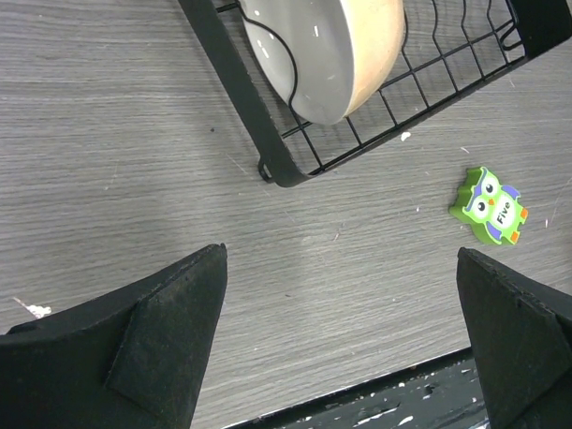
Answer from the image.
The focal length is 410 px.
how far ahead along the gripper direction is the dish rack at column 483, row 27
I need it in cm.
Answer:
That'd be 28.2 centimetres.
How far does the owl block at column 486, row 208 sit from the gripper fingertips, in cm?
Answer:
I'd put it at 24.0 centimetres.
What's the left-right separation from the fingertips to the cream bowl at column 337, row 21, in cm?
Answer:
About 0.2 centimetres to the left.
